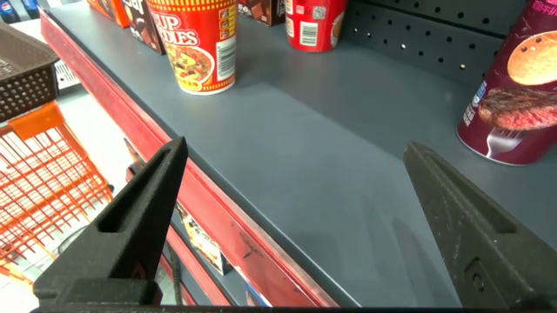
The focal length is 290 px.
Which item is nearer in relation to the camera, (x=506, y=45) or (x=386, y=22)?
(x=506, y=45)

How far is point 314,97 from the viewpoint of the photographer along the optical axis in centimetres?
33.2

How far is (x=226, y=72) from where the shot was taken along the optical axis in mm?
321

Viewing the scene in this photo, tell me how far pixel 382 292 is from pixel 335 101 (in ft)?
0.68

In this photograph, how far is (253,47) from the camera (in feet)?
1.38

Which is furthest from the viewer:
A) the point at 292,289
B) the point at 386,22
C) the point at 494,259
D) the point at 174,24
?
the point at 386,22

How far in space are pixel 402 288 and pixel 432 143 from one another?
0.499ft

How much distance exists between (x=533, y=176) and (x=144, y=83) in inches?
16.47

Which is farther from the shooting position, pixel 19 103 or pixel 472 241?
pixel 19 103

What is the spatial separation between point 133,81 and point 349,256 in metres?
0.33

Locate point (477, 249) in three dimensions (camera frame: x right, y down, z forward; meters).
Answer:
(0.055, 0.027, 0.079)

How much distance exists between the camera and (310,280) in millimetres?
187

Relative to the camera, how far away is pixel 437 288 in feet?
0.61

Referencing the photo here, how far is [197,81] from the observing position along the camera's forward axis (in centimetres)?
31.9

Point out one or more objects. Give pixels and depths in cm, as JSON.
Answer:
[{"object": "matte grey shelf", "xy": [331, 130], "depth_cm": 29.2}]

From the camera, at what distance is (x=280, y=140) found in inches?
11.11

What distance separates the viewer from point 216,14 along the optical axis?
26.4cm

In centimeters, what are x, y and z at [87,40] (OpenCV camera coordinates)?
(-29.5, -17.5, 43.5)
